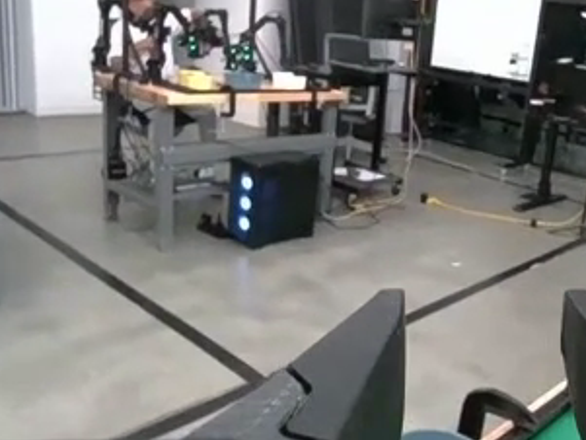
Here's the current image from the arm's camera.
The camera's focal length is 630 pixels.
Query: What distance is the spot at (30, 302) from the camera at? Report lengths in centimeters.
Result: approximately 286.0 cm
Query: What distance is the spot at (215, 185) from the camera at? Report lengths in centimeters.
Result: approximately 362.8 cm
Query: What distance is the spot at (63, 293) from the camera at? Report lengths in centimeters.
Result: approximately 294.5 cm
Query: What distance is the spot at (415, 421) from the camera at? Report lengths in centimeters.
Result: approximately 209.5 cm
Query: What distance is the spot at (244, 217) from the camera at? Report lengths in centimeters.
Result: approximately 348.1 cm
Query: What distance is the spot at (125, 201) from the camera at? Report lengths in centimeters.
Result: approximately 399.3 cm
